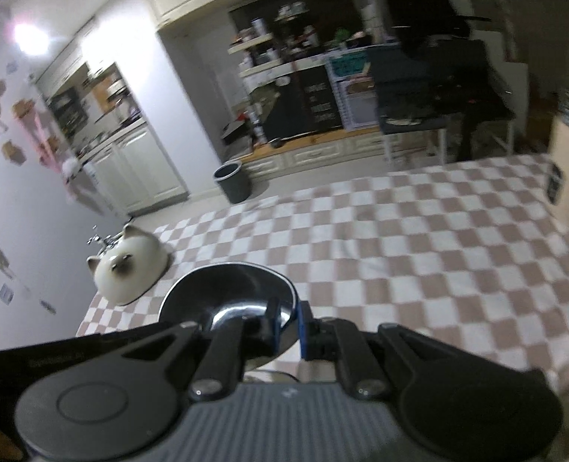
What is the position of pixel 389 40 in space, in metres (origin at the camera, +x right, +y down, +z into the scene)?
(0.673, -1.252, 1.407)

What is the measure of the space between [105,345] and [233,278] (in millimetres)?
107

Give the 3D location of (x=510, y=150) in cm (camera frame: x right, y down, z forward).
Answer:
(150.9, -56.3, 136.0)

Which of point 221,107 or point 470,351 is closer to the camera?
point 470,351

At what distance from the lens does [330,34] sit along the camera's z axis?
66.64 inches

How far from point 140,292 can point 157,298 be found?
0.062 m

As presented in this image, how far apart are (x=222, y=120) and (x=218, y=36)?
78.5 cm

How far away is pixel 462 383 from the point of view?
4.9 centimetres

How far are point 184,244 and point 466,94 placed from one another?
1.758 m

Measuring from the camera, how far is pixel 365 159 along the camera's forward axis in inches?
80.72

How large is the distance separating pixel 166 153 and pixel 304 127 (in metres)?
1.199

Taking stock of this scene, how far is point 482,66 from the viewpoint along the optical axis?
4.213 feet

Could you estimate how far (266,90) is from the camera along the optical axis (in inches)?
74.10

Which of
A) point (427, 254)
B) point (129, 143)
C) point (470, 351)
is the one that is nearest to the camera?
point (470, 351)

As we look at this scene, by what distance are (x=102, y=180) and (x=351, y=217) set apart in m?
2.958

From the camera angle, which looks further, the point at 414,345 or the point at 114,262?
the point at 114,262

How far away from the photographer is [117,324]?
0.481 metres

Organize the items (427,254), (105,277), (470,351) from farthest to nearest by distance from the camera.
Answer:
(105,277), (427,254), (470,351)

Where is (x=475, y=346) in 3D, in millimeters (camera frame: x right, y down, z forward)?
(222, 132, 248)

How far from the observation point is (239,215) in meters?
0.612

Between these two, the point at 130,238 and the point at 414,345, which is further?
the point at 130,238

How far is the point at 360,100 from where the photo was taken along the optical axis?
1.754m

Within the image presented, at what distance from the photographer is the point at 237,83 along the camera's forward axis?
217.2 cm
